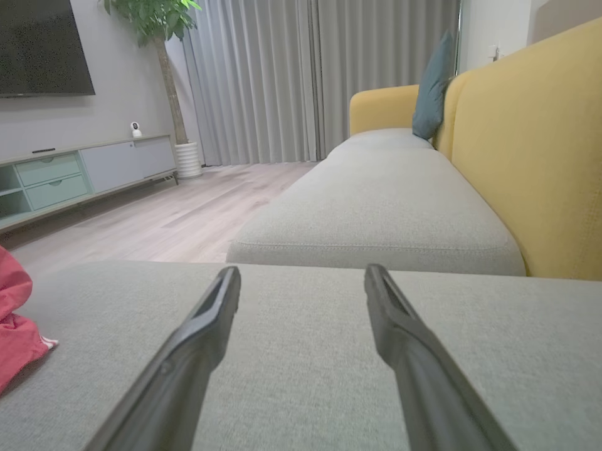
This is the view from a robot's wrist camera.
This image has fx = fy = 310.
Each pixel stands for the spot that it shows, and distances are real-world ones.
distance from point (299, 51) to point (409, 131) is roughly 73.2 in
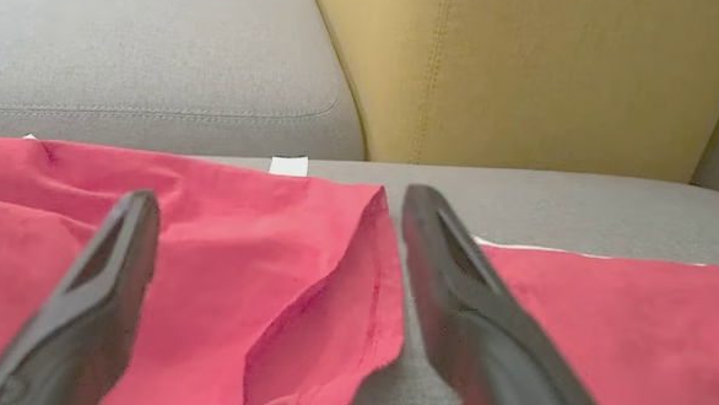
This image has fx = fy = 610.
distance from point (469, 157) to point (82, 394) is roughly 20.9 in
